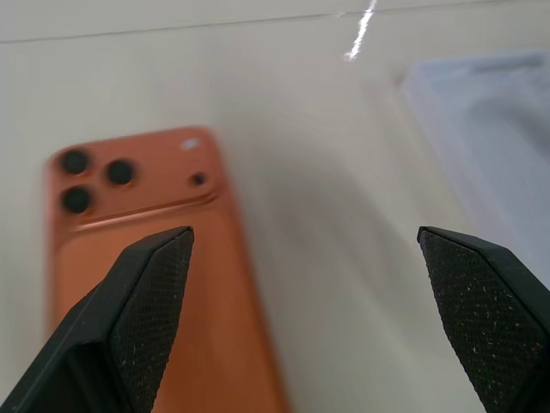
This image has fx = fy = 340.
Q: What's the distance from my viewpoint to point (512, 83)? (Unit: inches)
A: 8.8in.
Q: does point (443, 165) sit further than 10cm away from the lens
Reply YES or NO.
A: YES.
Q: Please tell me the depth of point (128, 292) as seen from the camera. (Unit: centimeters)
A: 6.3cm.
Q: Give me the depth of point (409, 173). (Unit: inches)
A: 7.2in.
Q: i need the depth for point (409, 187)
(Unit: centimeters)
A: 17.9cm.
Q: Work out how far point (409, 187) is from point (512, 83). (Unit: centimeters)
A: 12.1cm.
